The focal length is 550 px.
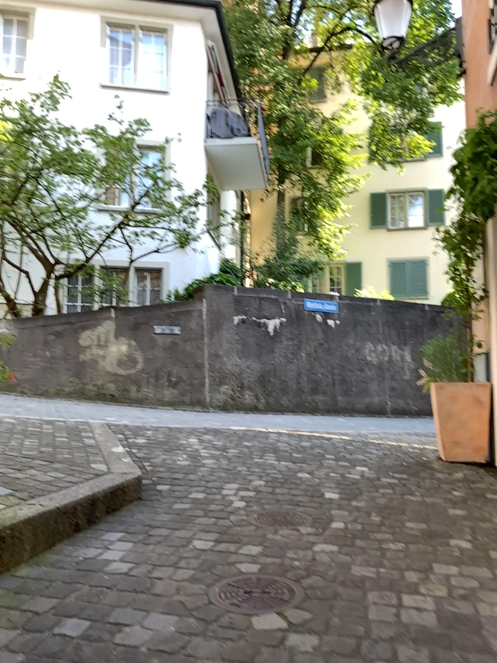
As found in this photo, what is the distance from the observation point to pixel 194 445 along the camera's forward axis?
4281 millimetres

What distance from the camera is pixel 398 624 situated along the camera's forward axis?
5.03 ft

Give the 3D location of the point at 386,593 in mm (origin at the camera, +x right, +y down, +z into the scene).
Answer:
(429, 831, 1737)

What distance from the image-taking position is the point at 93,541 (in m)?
2.22

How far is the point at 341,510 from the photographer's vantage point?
267cm

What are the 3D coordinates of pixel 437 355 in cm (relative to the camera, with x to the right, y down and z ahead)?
(159, 21, 465)

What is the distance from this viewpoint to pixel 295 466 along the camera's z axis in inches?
144

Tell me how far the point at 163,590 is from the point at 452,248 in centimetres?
376

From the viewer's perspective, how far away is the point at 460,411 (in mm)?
4348

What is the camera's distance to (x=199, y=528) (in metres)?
2.38

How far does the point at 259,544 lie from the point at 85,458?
1315 mm

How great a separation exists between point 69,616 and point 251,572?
0.61m

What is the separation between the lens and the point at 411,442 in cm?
488

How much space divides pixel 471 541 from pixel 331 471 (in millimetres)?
1337

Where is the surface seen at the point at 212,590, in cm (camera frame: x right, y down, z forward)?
(-12, 83, 176)

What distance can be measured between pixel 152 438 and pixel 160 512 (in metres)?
1.92

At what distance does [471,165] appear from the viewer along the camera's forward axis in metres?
3.84
